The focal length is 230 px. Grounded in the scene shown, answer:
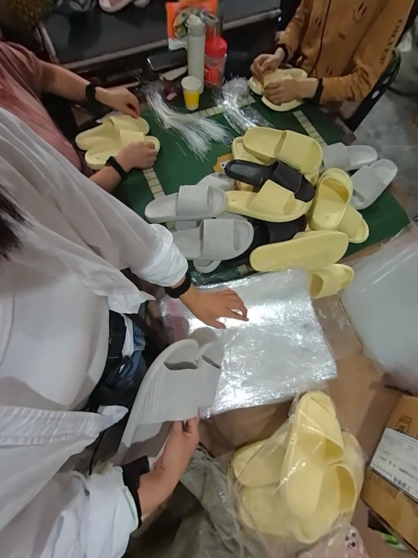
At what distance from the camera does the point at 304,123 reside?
0.869m

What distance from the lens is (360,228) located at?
0.701 metres

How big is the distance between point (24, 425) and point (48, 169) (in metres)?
0.226

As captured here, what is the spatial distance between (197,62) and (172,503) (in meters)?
1.417

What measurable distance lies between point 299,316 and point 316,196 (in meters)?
0.365

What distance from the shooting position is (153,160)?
767 mm

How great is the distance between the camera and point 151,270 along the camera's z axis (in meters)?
0.426

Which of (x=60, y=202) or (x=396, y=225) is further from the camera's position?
(x=396, y=225)

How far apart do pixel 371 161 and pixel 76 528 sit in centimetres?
113.3

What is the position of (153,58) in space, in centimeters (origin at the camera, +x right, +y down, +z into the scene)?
(-20.5, -81.3, 83.2)

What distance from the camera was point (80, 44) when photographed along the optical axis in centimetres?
83.2

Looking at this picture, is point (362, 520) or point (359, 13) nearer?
point (362, 520)

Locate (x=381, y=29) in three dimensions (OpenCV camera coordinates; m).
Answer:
(0.516, -0.746, 0.673)

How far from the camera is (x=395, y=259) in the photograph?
0.703m

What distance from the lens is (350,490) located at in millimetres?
489

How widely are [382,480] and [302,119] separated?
1.134 m

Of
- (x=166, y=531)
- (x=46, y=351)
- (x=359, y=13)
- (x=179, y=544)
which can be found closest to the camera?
(x=46, y=351)

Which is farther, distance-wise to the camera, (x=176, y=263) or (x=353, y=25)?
(x=353, y=25)

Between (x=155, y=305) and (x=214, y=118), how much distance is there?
2.447 ft

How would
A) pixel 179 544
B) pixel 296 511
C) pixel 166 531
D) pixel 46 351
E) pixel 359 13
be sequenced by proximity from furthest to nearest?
1. pixel 359 13
2. pixel 166 531
3. pixel 179 544
4. pixel 296 511
5. pixel 46 351

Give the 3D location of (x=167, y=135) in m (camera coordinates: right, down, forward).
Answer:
(-0.152, -0.521, 0.820)

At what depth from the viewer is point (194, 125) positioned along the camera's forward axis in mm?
834

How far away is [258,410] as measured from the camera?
60.3 centimetres
